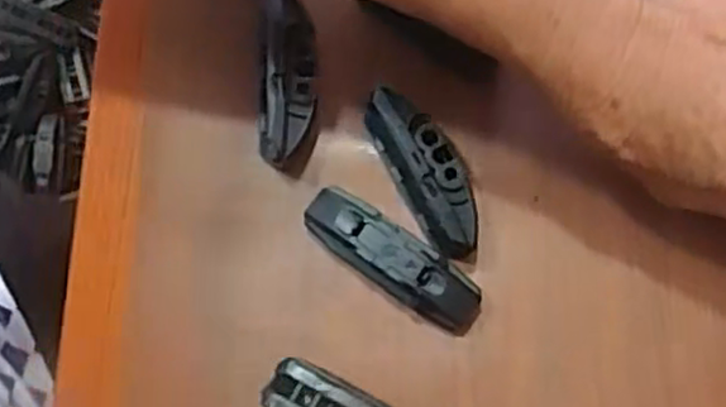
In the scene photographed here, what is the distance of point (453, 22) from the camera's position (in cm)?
26.3

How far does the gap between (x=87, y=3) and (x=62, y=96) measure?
0.081 metres

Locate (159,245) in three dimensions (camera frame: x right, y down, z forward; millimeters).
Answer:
(-78, 16, 332)

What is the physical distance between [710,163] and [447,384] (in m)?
0.126

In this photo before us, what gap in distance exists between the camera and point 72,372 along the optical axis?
1.064 ft

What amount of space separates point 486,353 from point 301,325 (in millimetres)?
71

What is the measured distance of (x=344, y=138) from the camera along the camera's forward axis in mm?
342

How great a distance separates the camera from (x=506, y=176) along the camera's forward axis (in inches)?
13.08

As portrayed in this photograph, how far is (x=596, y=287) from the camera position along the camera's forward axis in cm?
32.1

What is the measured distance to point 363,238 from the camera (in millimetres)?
311

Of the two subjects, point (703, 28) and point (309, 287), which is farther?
point (309, 287)

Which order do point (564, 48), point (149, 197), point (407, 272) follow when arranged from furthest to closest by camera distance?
point (149, 197)
point (407, 272)
point (564, 48)

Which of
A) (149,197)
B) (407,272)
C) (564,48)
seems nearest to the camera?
(564,48)

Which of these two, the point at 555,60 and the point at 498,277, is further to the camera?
the point at 498,277

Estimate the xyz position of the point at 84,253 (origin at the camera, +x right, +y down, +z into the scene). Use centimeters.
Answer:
(-10.7, 1.9, 33.4)

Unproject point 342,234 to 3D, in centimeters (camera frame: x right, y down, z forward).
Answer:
(-0.8, 1.1, 31.4)

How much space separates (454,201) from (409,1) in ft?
0.273

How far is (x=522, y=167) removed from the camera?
1.094ft

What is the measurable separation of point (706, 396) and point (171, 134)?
9.02 inches

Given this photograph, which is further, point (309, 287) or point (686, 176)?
point (309, 287)

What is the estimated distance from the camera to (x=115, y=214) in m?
0.337

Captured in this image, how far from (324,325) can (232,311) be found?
35 millimetres

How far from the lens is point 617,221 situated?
32.6 centimetres
